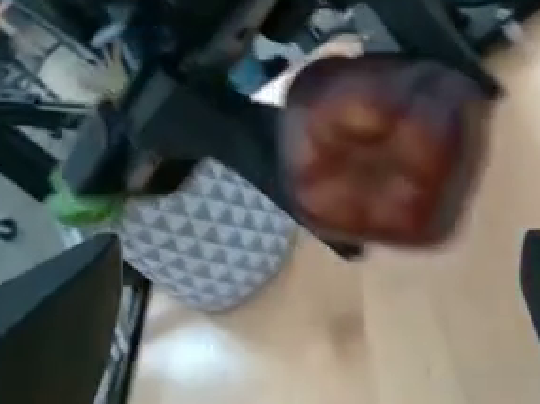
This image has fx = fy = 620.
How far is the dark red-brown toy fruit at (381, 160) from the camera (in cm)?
16.4
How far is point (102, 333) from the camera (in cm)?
9.7
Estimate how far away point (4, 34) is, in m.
5.152
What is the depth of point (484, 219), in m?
0.374
